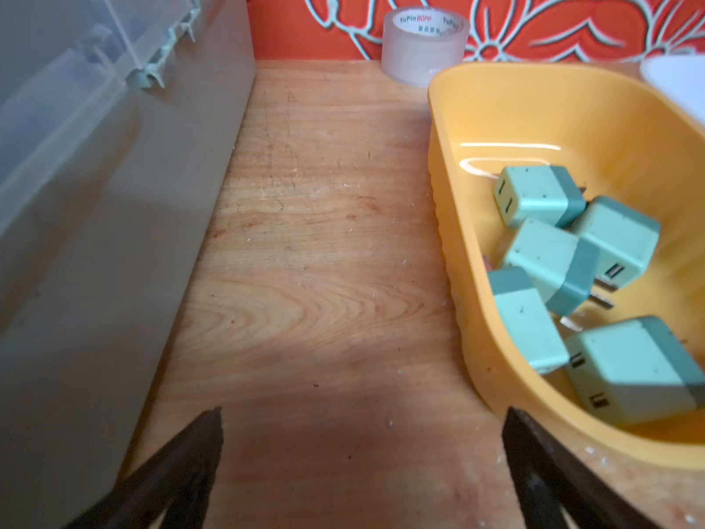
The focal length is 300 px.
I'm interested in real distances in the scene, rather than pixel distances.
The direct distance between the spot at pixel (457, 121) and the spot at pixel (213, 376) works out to 9.9 inches.
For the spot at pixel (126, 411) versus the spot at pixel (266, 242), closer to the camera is the spot at pixel (126, 411).
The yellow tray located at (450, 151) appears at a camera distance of 6.3 inches.
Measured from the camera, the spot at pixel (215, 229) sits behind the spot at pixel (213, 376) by 2.3 inches.
